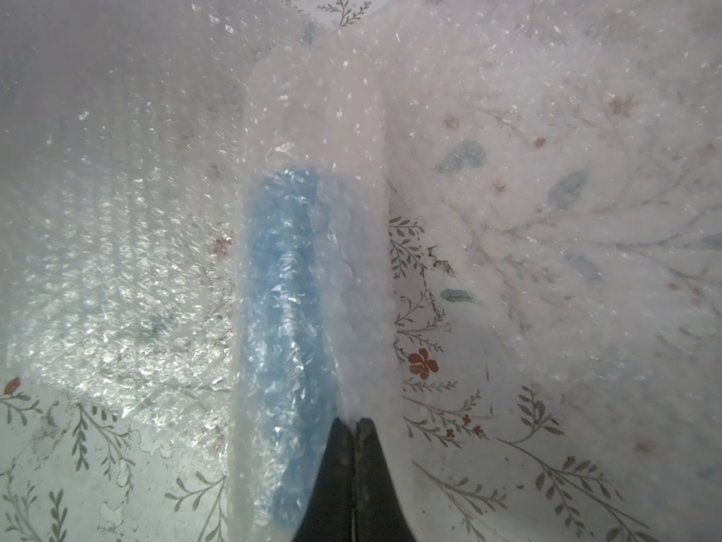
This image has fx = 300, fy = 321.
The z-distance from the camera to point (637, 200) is 6.6 in.
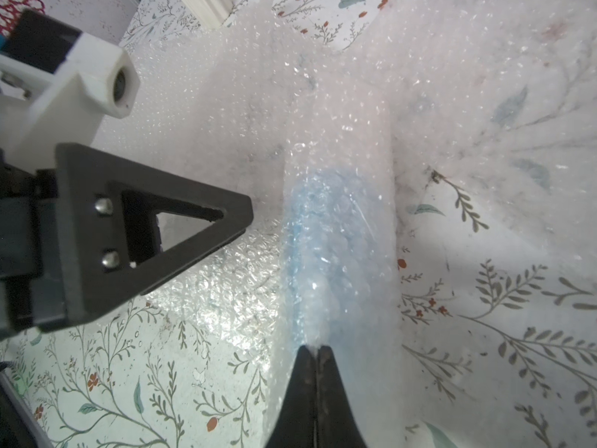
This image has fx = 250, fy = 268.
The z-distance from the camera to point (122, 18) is 24.9 in.
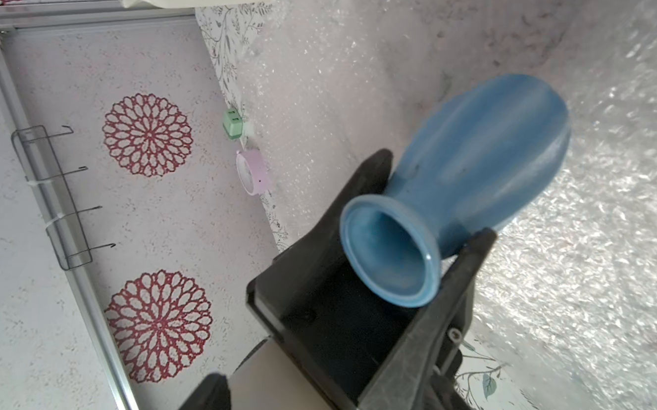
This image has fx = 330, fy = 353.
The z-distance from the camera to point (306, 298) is 5.8 in.
